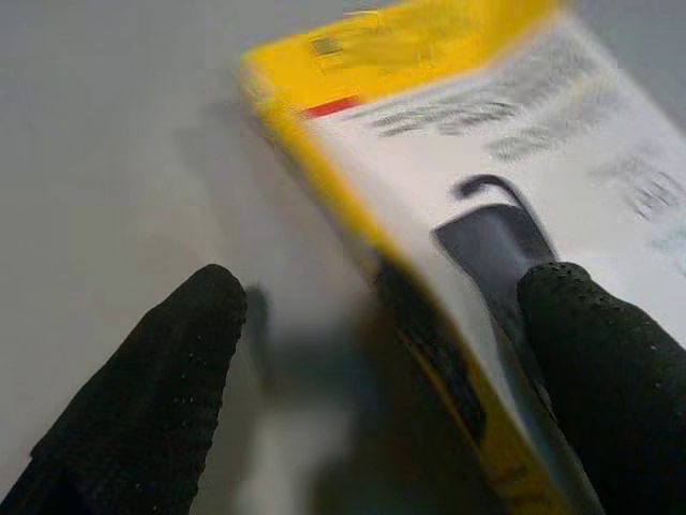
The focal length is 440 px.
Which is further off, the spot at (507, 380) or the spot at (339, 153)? The spot at (339, 153).
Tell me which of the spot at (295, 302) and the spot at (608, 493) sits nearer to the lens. The spot at (608, 493).
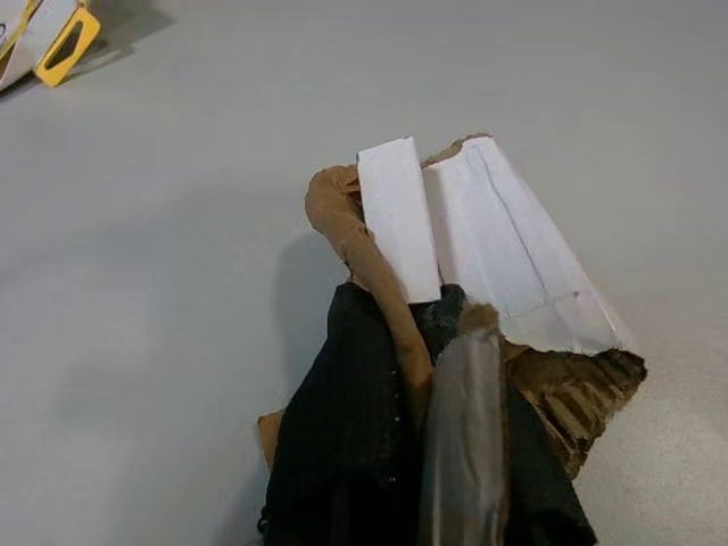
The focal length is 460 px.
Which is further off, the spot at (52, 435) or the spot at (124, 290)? The spot at (124, 290).
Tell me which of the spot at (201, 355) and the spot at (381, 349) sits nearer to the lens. The spot at (381, 349).
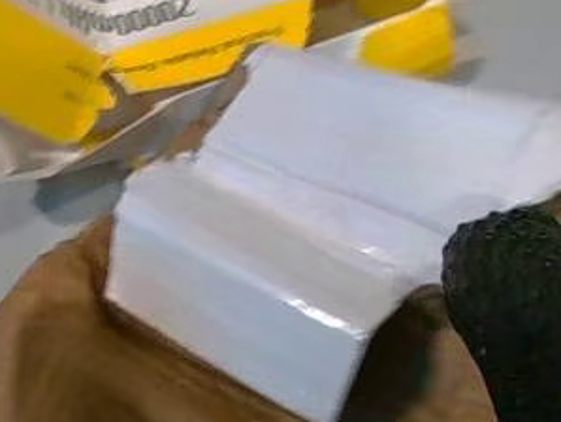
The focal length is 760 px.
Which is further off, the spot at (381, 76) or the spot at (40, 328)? The spot at (381, 76).
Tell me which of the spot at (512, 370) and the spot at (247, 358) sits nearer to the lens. The spot at (512, 370).
